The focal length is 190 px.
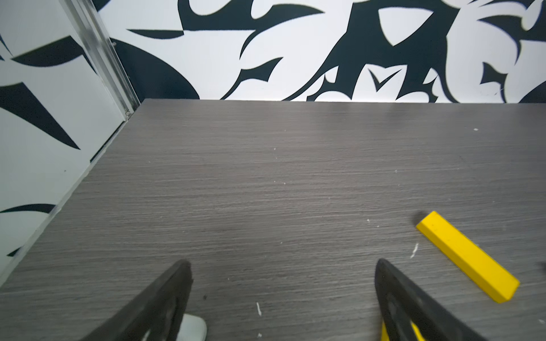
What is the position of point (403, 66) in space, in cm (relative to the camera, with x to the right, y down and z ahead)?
(30.5, -22.3, 46.2)

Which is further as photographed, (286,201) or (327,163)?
(327,163)

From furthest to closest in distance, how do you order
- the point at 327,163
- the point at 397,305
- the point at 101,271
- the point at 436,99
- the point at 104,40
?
the point at 436,99 → the point at 104,40 → the point at 327,163 → the point at 101,271 → the point at 397,305

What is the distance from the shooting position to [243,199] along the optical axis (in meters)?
0.257

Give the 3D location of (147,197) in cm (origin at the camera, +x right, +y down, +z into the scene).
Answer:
(-17.2, 4.2, 25.0)

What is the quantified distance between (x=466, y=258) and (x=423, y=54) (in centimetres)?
44.1

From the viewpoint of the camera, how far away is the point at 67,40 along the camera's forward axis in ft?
1.093

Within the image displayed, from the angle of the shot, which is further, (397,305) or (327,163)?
(327,163)

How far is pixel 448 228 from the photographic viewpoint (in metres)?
0.228

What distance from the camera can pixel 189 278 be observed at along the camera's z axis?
0.317 feet

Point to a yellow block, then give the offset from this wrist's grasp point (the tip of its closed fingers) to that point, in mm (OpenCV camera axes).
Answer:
(466, 257), offset (204, 45, 111)

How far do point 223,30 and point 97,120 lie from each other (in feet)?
1.002

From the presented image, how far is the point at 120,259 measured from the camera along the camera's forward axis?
0.648 ft

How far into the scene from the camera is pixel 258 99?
1.534 feet

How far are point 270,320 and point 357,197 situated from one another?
0.178 m

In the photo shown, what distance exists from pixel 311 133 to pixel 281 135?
0.060m

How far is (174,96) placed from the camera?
452 millimetres

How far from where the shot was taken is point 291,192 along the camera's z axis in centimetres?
26.9
